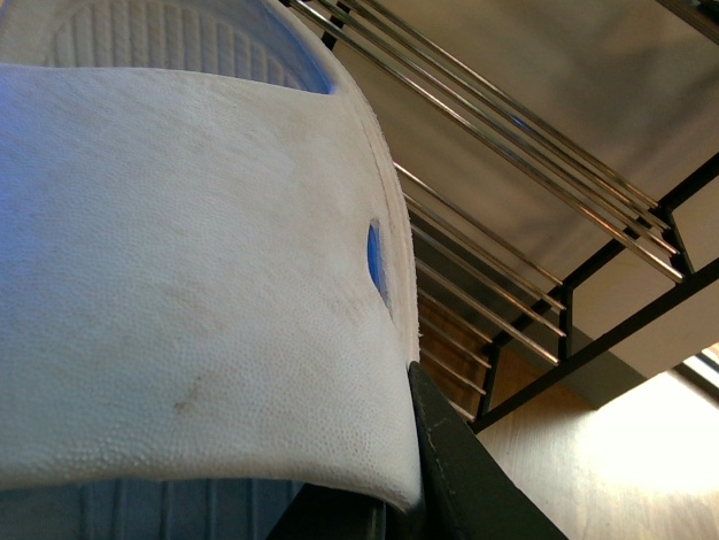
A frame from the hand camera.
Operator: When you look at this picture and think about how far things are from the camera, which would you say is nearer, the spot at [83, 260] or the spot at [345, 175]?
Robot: The spot at [83, 260], by the look of it.
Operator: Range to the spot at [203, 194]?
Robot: 6.3 centimeters from the camera.
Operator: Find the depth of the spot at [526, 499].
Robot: That's 6.2 centimeters.
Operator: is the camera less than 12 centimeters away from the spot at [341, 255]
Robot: Yes.
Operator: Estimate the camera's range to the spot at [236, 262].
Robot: I'd estimate 6.1 centimeters.
